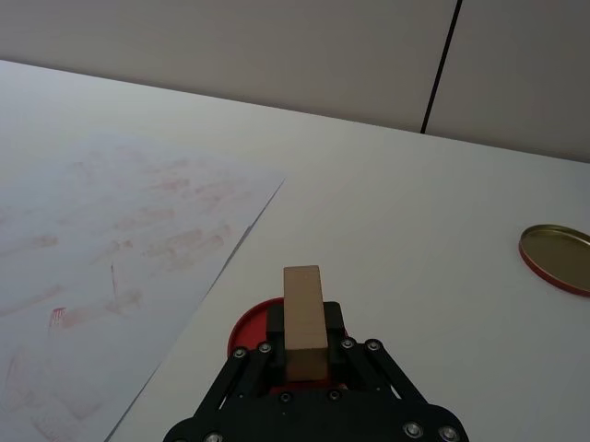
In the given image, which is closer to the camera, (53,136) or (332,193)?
(332,193)

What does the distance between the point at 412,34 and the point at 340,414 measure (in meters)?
0.361

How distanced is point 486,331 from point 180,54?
0.430 meters

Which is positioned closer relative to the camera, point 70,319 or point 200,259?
point 70,319

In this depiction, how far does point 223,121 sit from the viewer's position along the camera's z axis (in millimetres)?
407

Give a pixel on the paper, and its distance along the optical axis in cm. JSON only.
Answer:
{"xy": [102, 249], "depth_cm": 25.4}

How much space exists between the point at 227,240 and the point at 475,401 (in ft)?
0.598

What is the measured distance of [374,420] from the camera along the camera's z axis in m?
0.101

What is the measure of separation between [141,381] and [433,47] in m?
0.374

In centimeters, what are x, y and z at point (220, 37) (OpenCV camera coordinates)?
(-8.2, -20.9, 41.0)

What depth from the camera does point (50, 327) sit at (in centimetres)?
20.7

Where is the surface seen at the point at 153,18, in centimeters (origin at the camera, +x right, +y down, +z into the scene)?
(-16.2, -23.6, 41.8)

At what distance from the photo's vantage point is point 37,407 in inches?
6.87

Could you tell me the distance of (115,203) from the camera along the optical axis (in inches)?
11.52

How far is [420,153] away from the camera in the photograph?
37.3cm

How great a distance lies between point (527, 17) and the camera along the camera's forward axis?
31.9 centimetres

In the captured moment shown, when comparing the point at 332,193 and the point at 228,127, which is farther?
the point at 228,127

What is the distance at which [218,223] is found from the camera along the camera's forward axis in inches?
11.09
